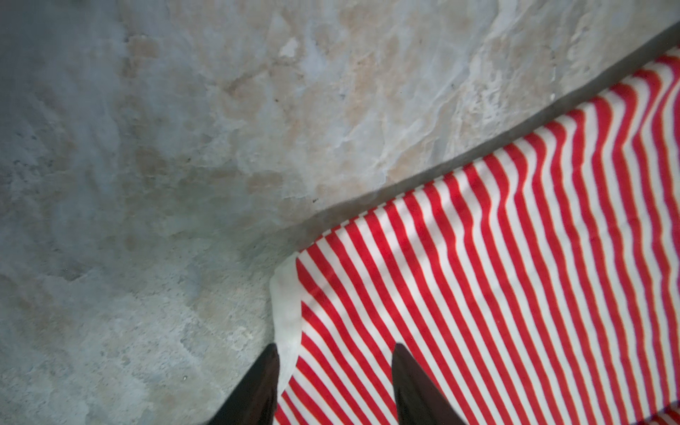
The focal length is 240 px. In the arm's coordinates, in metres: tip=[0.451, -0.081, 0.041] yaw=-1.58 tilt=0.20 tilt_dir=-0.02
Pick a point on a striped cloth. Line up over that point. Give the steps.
Striped cloth: at (513, 269)
Where the gripper would land: (333, 306)
Gap right in the picture ≈ 0.094 m
Gap up in the picture ≈ 0.017 m
Picture right, in the arm's axes = (cos(yaw), sin(yaw)) = (cos(-1.58), sin(-1.58)) = (-0.009, -1.000)
Picture up, in the arm's axes = (-sin(yaw), cos(yaw)) = (1.000, -0.009)
Move = gap right × picture right + gap up × picture up = 0.094 × (-0.009, -1.000) + 0.017 × (1.000, -0.009) = (0.016, -0.094) m
New position = tip + move = (0.451, -0.081) + (0.016, -0.094) = (0.467, -0.175) m
Distance to move = √(0.016² + (-0.094)²) = 0.095 m
Lined up before the move (within 0.02 m)? 0.095 ≥ 0.02, so no
